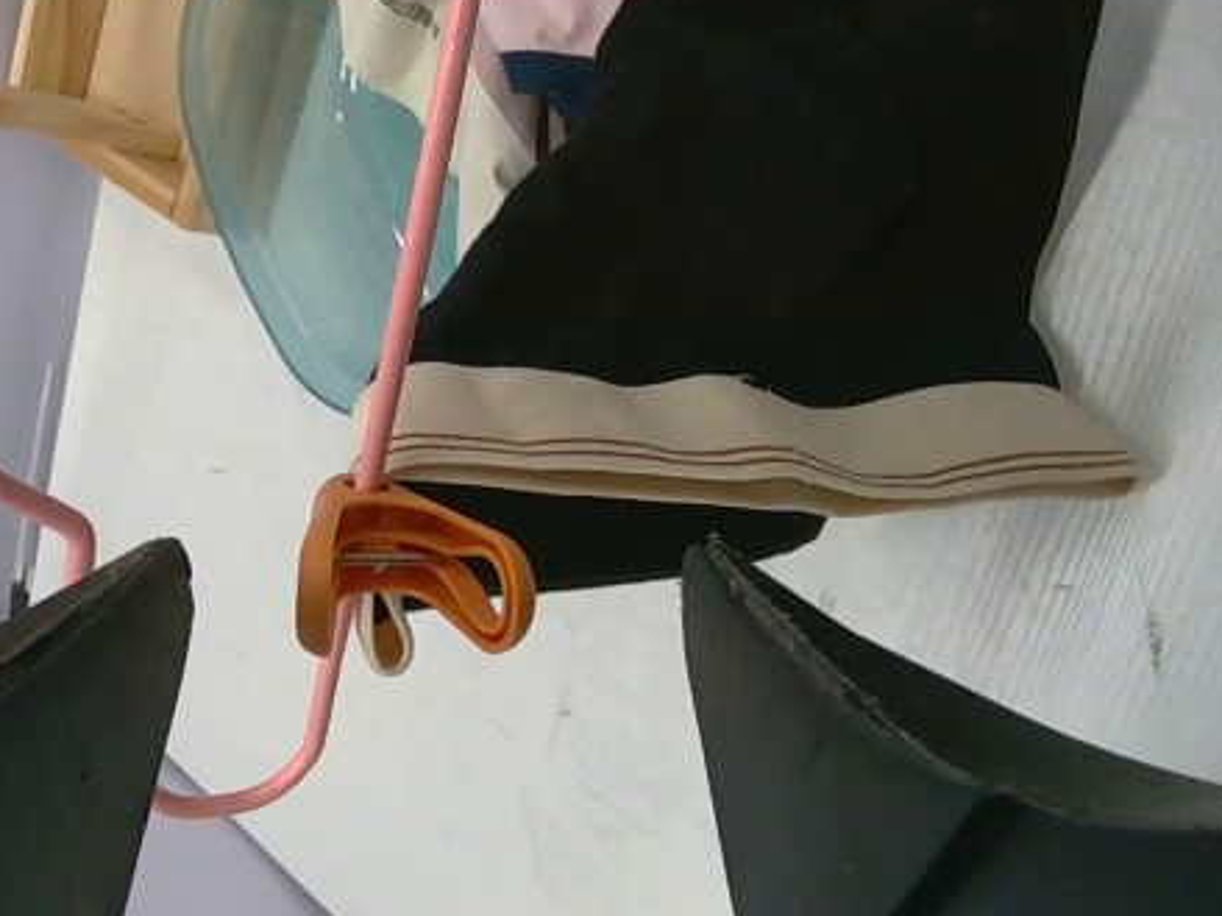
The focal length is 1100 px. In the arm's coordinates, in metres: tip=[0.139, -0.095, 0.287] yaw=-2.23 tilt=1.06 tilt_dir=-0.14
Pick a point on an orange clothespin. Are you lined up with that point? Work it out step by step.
Orange clothespin: at (385, 541)
Going straight down, the gripper lands at: (838, 512)
Gap right in the image ≈ -0.028 m
Gap up in the image ≈ 0.000 m
Image right, in the arm's axes = (cos(yaw), sin(yaw)) = (cos(-2.23), sin(-2.23)) = (-0.612, -0.790)
Image up, in the arm's axes = (-sin(yaw), cos(yaw)) = (0.790, -0.612)
Move = gap right × image right + gap up × image up = -0.028 × (-0.612, -0.790) + 0.000 × (0.790, -0.612) = (0.017, 0.022) m
Target = tip + move = (0.139, -0.095) + (0.017, 0.022) = (0.156, -0.073) m
Length of the move = √(0.017² + 0.022²) = 0.028 m
Lined up (within 0.02 m)? 0.028 ≥ 0.02, so no
